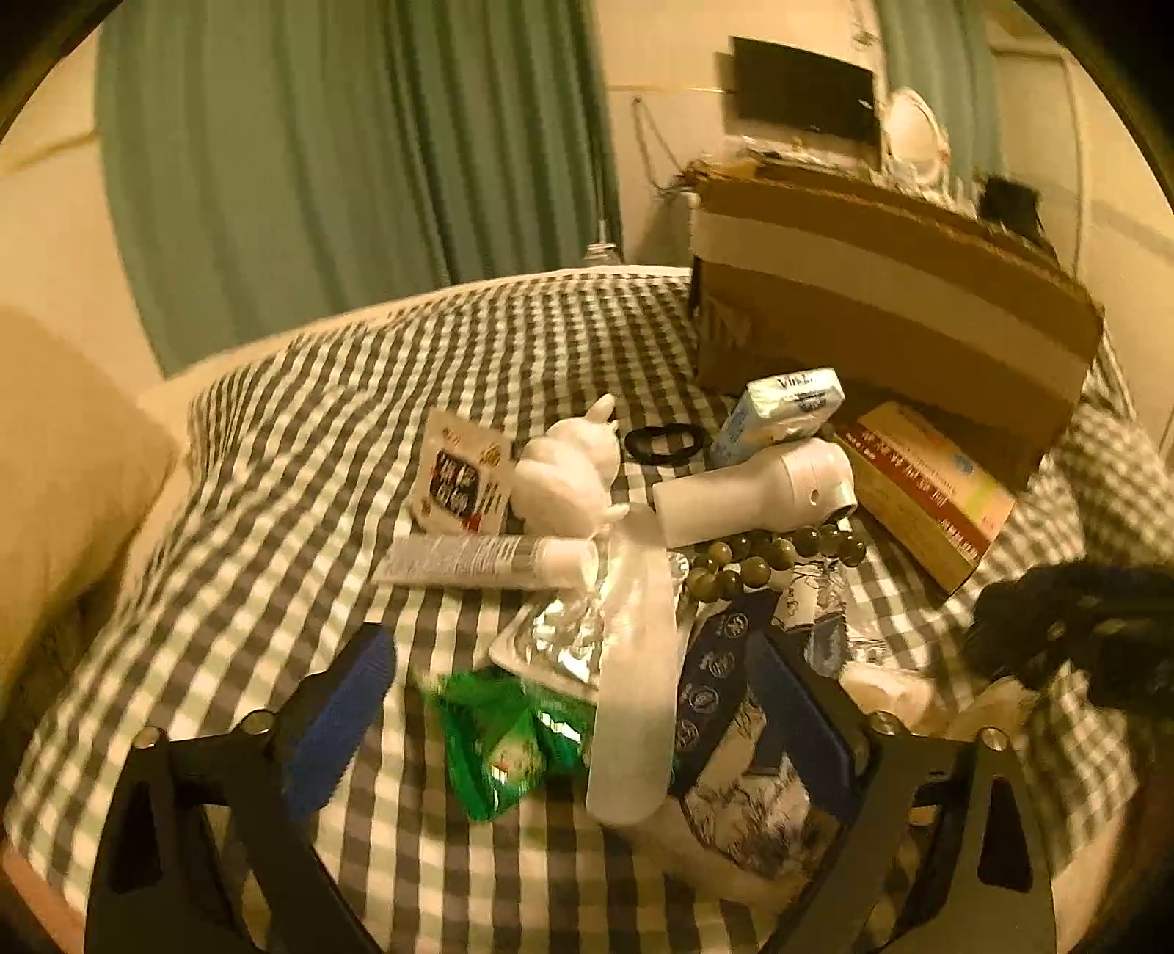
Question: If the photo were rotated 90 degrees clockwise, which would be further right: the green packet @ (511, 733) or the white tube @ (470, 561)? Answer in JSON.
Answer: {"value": "the white tube"}

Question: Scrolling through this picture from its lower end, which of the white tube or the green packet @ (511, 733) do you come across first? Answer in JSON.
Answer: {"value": "the green packet"}

